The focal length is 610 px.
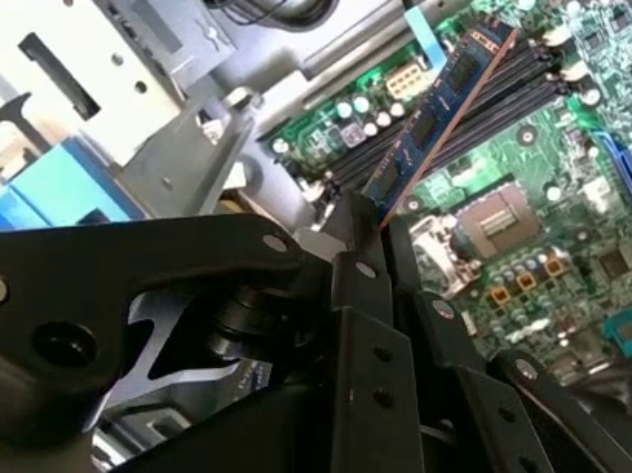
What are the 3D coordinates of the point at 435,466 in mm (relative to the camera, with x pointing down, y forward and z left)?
(32, 83, -17)

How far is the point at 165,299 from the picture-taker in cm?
9.1

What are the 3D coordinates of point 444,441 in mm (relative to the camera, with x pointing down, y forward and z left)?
(30, 89, -19)

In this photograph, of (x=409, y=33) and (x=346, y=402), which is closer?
(x=346, y=402)

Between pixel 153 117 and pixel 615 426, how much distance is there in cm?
28.2

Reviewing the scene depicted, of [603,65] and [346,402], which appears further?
[603,65]

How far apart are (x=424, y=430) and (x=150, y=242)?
50 mm

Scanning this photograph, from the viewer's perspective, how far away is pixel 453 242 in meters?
0.370

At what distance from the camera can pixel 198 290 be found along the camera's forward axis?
3.79 inches

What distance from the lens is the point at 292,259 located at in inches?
4.26

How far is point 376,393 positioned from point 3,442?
0.045 meters

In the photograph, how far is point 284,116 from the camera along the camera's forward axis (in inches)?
13.78

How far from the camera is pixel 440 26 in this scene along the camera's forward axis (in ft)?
1.029

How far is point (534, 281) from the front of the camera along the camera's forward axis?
0.372 metres

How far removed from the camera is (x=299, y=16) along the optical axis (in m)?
0.328

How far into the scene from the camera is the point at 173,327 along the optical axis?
9.9 centimetres

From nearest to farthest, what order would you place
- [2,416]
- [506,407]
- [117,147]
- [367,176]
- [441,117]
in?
[2,416], [506,407], [441,117], [117,147], [367,176]

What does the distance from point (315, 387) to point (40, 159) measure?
14.4cm

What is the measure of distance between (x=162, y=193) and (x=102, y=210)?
0.030 metres

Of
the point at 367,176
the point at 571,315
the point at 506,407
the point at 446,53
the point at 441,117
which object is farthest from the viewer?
the point at 571,315

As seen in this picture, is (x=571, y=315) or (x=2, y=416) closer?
(x=2, y=416)

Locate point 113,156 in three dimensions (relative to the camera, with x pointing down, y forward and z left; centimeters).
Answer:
(-2.6, 20.2, 6.6)

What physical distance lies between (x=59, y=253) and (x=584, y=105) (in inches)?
12.33
